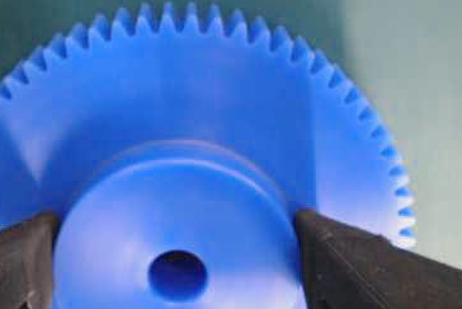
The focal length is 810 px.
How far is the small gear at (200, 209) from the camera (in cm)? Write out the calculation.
Physical size ≈ 7.5 cm
Edge pixels: (54, 302), (368, 103)
Size in pixels = √((368 - 54)² + (302 - 103)²) = 372 px
Depth = focal length · physical size / size in pixels = 810 · 7.5 / 372 = 16.3 cm
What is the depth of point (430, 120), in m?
0.19
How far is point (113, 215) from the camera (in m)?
0.16
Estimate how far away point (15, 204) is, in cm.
16.9
